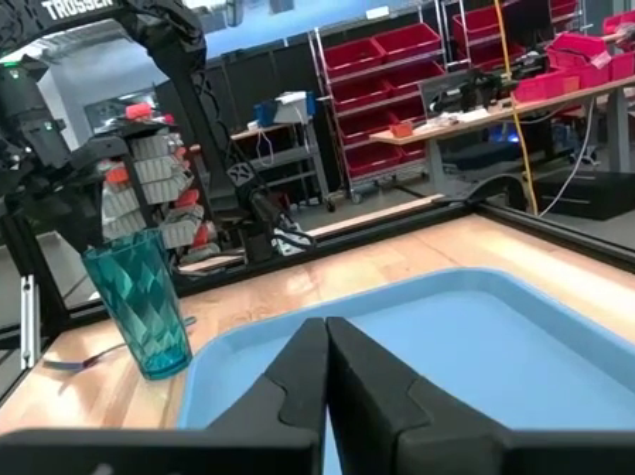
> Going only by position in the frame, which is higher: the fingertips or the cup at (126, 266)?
the cup at (126, 266)
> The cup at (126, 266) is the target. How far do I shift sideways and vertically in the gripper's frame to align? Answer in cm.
left by 16.6 / down by 11.7
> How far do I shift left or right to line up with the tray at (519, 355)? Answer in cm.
right by 18.9
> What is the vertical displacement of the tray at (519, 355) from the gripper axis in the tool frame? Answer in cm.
down by 15.3
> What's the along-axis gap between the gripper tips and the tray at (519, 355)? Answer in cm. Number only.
22.8
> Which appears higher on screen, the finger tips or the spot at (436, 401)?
the finger tips
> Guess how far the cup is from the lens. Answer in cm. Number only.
46.5
